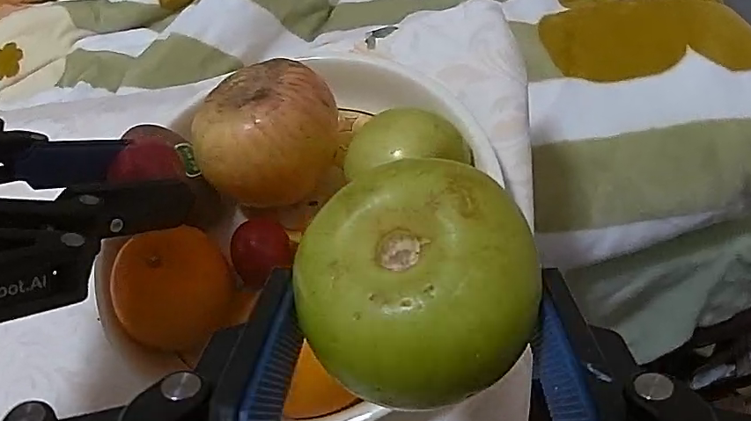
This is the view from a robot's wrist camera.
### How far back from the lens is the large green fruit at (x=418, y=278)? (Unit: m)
0.092 m

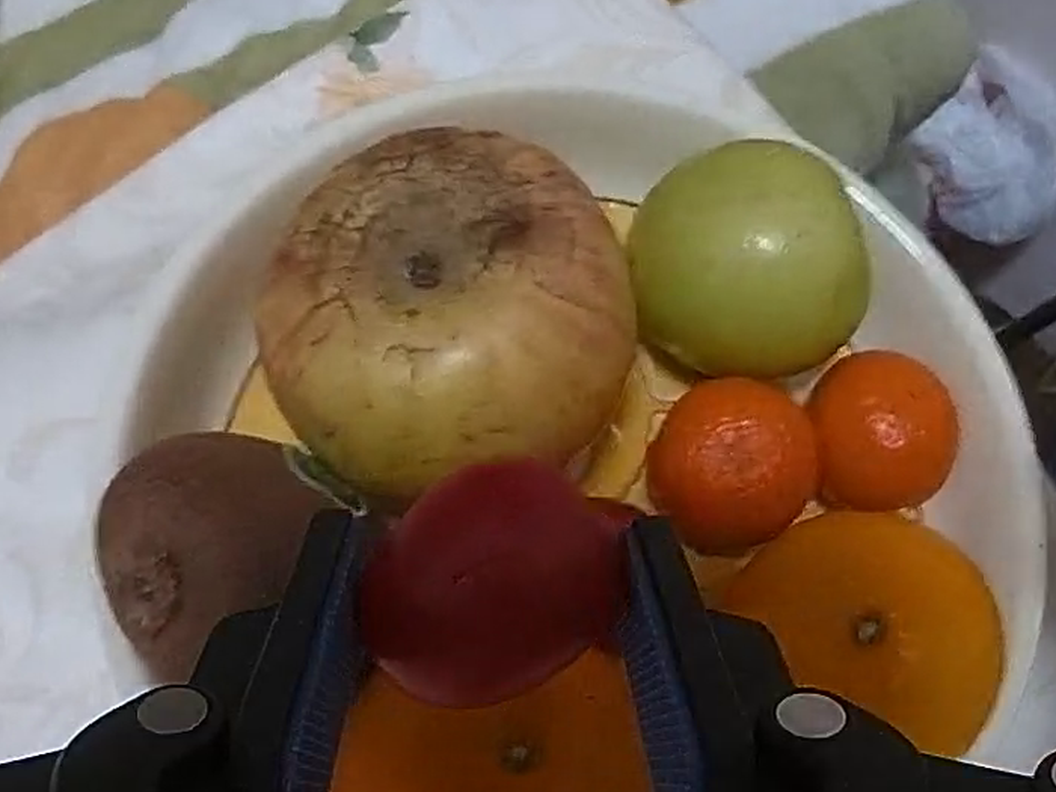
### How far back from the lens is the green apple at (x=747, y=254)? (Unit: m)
0.184 m

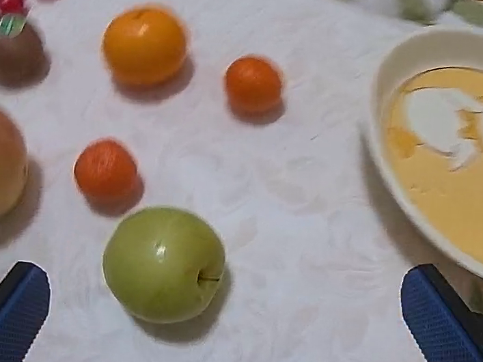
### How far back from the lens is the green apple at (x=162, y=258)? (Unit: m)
0.165 m

